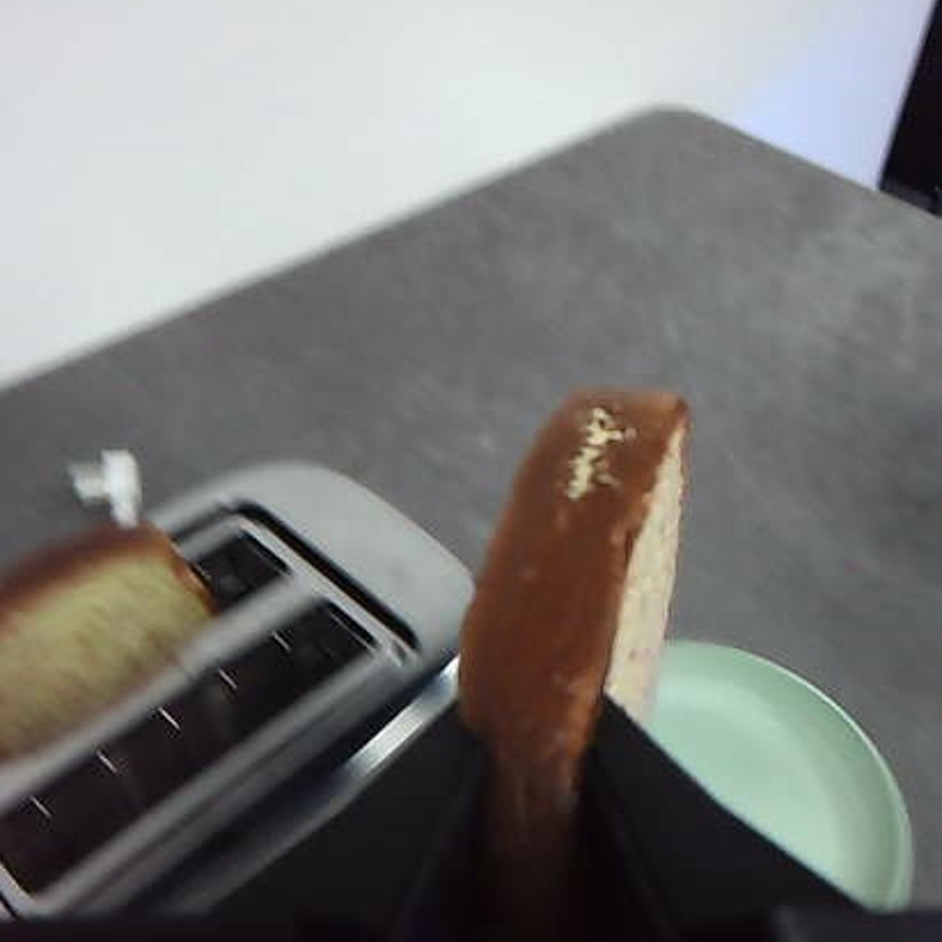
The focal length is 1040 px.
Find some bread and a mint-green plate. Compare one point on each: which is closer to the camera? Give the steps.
Bread: pixel (72, 629), depth ≈ 36.6 cm
Mint-green plate: pixel (775, 752), depth ≈ 57.4 cm
Depths: 36.6 < 57.4
Closer: bread
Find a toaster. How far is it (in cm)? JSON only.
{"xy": [179, 789], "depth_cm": 35.2}
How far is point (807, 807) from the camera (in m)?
0.553
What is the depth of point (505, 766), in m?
0.106
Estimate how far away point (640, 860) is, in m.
0.088
